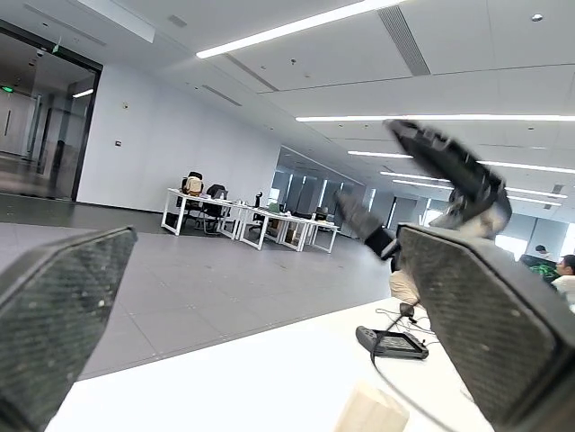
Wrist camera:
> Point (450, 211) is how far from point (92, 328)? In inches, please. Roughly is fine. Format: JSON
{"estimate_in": 12}
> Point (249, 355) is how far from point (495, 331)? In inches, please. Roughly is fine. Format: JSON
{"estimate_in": 22}
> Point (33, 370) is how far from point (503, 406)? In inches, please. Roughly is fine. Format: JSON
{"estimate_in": 5}
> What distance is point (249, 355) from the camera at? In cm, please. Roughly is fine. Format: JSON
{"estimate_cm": 55}
